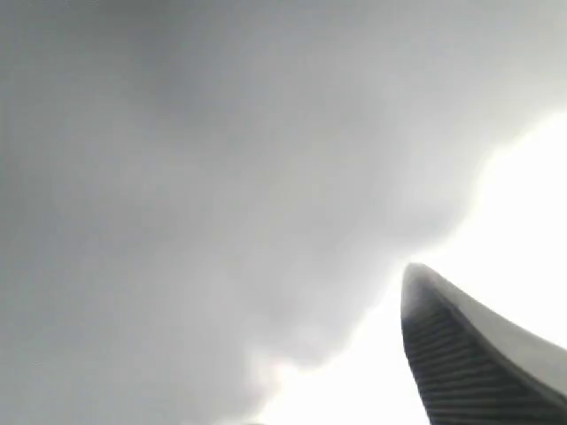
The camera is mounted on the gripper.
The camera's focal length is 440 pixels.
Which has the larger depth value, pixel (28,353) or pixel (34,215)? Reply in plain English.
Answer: It would be pixel (28,353).
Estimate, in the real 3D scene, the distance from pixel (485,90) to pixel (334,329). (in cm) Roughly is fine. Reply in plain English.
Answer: ~14 cm
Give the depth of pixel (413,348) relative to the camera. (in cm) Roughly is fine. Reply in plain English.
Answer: Its depth is about 11 cm.
